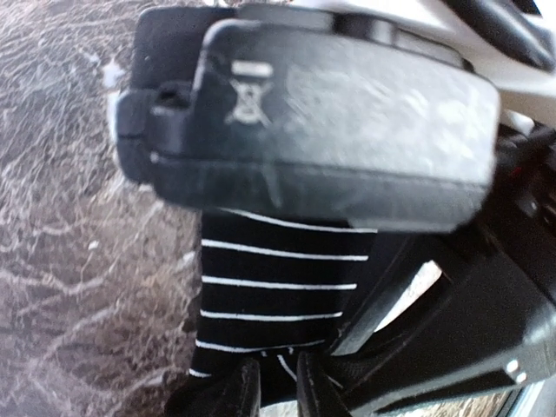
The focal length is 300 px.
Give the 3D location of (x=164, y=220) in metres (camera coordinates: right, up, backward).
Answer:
(-0.034, -0.003, -0.093)

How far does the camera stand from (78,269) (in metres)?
0.079

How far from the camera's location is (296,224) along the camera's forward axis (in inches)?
4.26

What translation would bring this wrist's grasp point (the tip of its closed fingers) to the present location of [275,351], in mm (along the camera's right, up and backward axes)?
(0, 2, -7)

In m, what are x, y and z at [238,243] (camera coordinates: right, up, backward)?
(-0.011, -0.011, -0.099)

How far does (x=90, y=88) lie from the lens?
3.36 inches

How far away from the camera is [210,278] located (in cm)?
9.5

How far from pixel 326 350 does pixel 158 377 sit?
0.059 meters

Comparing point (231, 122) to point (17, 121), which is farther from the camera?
point (17, 121)

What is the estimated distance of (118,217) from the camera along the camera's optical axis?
8.7cm

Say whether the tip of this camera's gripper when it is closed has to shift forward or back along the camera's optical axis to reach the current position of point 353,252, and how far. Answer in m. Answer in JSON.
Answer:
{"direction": "forward", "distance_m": 0.026}

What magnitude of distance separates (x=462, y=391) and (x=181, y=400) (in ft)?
0.299

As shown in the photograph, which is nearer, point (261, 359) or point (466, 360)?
point (466, 360)

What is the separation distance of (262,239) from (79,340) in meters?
0.072

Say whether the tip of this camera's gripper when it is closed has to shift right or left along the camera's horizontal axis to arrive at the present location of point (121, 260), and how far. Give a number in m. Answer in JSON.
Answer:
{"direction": "left", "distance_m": 0.049}

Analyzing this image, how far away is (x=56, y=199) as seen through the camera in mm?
78

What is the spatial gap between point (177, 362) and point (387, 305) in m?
0.071

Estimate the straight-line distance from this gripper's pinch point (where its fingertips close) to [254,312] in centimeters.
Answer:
2.0

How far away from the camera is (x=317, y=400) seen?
0.061m

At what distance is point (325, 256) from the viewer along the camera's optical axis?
0.363ft

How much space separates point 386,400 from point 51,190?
0.381 feet

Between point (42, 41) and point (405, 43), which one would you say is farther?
point (42, 41)

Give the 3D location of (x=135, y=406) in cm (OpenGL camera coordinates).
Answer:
(-4.6, -6.7, -8.0)

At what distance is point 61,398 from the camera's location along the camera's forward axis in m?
0.069

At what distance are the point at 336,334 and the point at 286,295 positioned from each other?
0.89 inches
